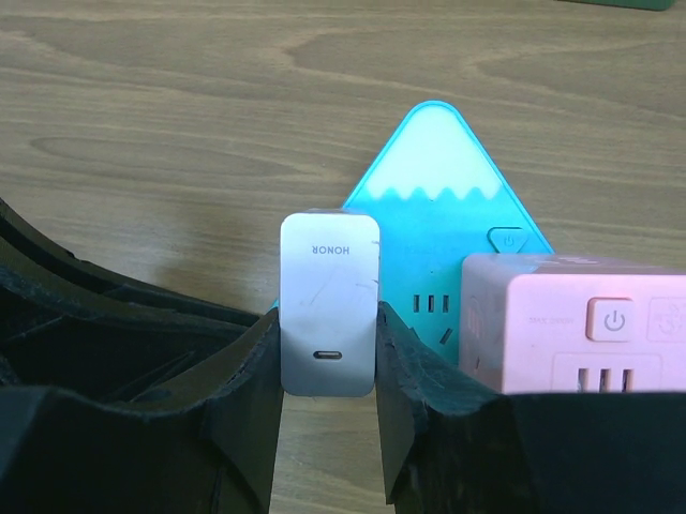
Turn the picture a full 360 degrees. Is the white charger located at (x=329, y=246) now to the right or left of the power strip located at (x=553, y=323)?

left

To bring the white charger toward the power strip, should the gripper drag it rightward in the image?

yes

